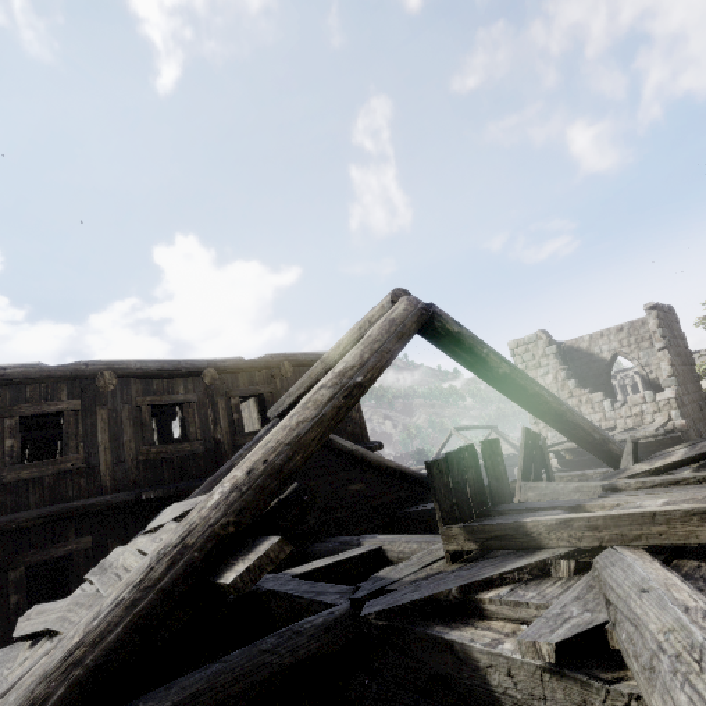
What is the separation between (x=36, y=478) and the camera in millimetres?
8738

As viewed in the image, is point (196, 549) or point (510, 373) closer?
point (196, 549)

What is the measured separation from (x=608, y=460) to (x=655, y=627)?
20.5 feet

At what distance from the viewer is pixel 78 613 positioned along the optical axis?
464cm

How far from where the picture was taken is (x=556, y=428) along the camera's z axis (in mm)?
6637

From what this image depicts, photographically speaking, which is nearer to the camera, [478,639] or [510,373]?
[478,639]

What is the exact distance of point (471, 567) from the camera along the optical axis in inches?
130

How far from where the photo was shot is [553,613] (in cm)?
236

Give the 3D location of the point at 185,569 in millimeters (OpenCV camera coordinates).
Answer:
(-1136, 1480, 3080)

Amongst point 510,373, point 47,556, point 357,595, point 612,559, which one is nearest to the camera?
point 612,559

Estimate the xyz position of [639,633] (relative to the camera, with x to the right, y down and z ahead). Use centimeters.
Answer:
(114, 111, 169)

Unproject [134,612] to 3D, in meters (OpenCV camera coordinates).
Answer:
(-1.37, 1.63, 2.84)

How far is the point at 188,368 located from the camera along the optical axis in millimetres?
11115

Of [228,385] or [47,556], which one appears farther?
[228,385]

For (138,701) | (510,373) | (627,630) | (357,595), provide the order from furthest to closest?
(510,373)
(357,595)
(138,701)
(627,630)

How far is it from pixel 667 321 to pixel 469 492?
20.2m

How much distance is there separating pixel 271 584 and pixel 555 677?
3842 mm

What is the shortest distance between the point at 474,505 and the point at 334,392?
176cm

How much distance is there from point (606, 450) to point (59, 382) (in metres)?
10.5

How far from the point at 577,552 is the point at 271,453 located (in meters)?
2.42

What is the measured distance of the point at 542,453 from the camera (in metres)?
5.16

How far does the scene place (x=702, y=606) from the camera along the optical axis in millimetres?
1627

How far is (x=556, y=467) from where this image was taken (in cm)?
1970
